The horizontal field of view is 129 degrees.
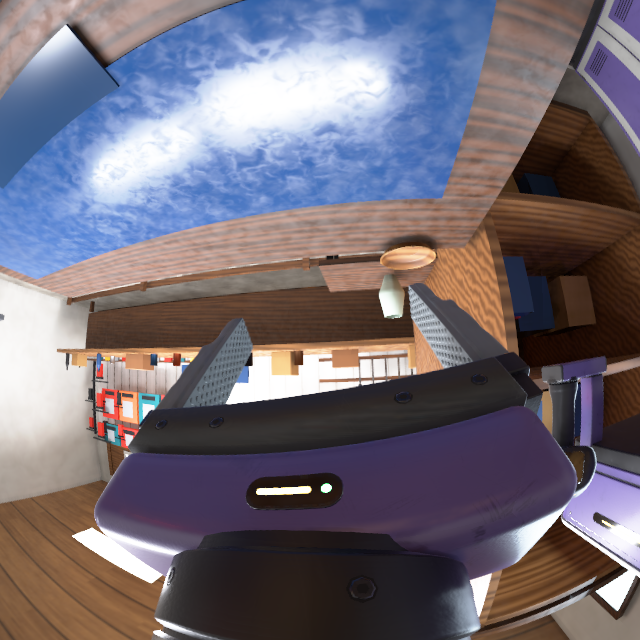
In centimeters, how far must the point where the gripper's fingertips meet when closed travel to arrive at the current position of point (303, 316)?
290.1

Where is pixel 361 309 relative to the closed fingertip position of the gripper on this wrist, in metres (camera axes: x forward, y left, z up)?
(2.805, -0.436, 0.110)

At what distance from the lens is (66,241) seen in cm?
60.1

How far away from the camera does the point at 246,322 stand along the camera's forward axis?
3.180 m

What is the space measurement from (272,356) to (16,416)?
166.81 inches

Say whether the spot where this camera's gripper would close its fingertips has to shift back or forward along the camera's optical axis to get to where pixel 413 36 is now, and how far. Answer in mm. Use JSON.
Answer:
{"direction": "forward", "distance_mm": 24}

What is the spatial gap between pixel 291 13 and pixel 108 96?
0.936 feet

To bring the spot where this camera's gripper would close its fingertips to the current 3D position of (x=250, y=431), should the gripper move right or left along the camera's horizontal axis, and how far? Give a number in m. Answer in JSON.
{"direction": "left", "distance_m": 0.022}

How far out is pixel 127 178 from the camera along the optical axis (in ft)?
1.422

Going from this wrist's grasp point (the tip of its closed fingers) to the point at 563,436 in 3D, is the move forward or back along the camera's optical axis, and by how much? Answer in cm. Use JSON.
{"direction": "forward", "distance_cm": 6.5}

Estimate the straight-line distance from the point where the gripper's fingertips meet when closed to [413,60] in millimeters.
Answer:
365

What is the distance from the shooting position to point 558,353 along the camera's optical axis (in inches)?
54.29

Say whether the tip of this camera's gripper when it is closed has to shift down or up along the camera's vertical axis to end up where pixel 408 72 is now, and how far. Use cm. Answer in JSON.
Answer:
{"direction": "up", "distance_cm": 33.5}

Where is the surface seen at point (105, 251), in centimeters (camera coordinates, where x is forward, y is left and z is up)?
(71.3, 68.9, 22.0)

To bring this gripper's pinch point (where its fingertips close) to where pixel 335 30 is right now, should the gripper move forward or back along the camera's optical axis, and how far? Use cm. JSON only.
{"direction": "forward", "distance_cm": 2.6}

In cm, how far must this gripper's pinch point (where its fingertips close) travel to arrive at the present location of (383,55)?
35.2

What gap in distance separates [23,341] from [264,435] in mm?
5204

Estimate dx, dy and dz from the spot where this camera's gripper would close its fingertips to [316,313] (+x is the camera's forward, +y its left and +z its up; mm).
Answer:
(2878, 42, 69)

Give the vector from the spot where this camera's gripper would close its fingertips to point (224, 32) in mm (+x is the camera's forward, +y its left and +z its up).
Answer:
(14, 119, 342)

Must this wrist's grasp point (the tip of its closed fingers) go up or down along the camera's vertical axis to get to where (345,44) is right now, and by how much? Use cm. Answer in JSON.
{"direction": "up", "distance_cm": 34.0}
